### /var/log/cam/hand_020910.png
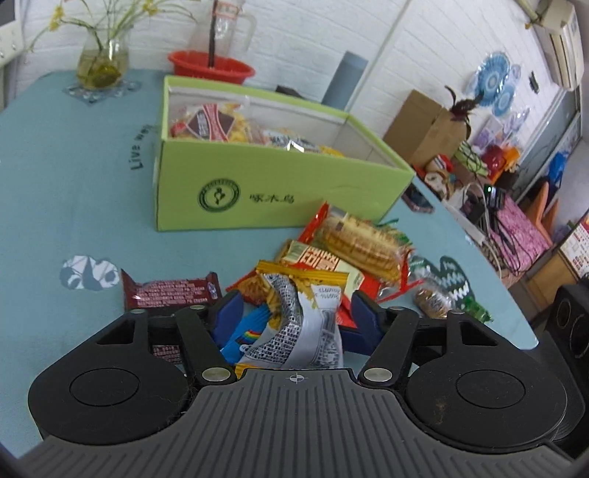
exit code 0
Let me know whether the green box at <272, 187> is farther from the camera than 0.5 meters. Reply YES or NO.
NO
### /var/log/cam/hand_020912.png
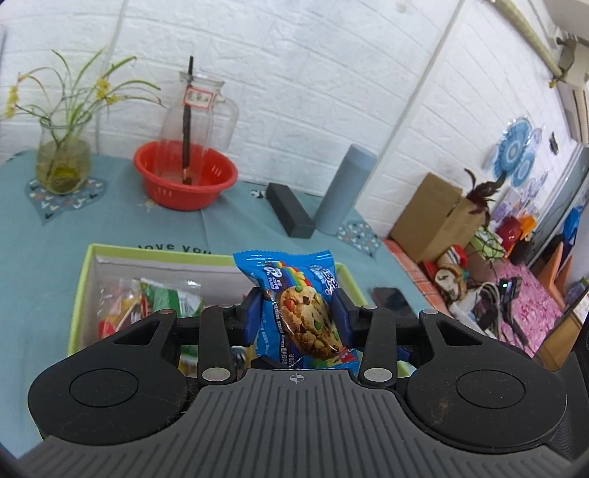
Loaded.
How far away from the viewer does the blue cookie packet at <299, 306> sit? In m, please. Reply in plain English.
The blue cookie packet at <299, 306> has a depth from the camera of 0.136 meters.
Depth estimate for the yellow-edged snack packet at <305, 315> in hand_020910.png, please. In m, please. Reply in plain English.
As far as I can tell, the yellow-edged snack packet at <305, 315> in hand_020910.png is 0.149 meters from the camera.
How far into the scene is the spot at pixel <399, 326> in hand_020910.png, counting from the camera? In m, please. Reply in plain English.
The photo places the spot at pixel <399, 326> in hand_020910.png at a depth of 0.086 meters.
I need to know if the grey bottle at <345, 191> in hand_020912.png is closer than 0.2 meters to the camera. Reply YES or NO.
NO
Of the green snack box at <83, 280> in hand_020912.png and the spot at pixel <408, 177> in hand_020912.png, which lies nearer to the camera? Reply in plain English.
Between the green snack box at <83, 280> in hand_020912.png and the spot at pixel <408, 177> in hand_020912.png, the lens is nearest to the green snack box at <83, 280> in hand_020912.png.
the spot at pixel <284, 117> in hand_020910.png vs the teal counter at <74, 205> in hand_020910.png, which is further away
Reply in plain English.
Out of the spot at pixel <284, 117> in hand_020910.png and the teal counter at <74, 205> in hand_020910.png, the one further from the camera is the spot at pixel <284, 117> in hand_020910.png.
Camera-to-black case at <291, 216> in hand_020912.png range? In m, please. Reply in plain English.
Measured from the camera, the black case at <291, 216> in hand_020912.png is 0.509 meters away.
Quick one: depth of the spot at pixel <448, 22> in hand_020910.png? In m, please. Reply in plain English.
The z-distance from the camera to the spot at pixel <448, 22> in hand_020910.png is 0.639 meters.
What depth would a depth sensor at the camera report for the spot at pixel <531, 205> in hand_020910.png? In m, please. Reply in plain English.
Looking through the camera, the spot at pixel <531, 205> in hand_020910.png is about 2.123 meters away.
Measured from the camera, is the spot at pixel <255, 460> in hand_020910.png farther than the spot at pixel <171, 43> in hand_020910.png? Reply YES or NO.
NO
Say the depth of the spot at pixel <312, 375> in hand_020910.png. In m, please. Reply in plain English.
Relative to the camera, the spot at pixel <312, 375> in hand_020910.png sits at a depth of 0.061 meters.
